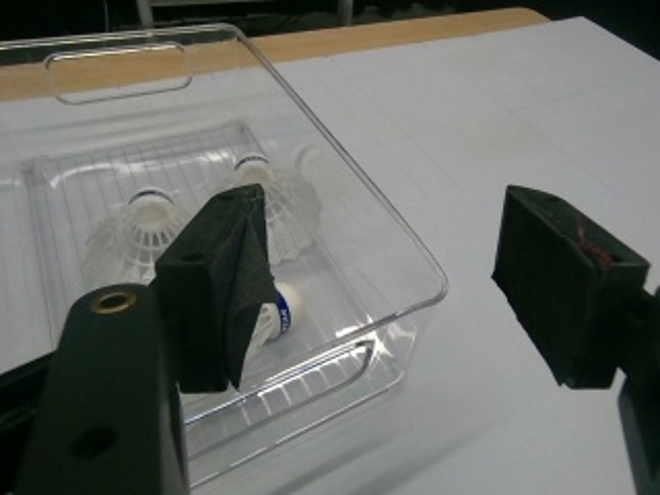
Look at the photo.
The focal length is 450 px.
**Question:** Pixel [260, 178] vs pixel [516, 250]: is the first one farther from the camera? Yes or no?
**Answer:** Yes

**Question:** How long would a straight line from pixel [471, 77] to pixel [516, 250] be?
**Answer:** Around 412 mm

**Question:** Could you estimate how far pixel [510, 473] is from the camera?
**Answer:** Around 198 mm

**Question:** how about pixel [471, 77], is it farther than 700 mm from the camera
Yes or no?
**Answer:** No

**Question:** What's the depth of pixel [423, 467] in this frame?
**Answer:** Around 198 mm

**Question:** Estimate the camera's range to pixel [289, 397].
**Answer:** Around 215 mm

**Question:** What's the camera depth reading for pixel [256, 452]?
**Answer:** Around 194 mm

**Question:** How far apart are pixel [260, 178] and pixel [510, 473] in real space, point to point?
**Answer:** Around 213 mm

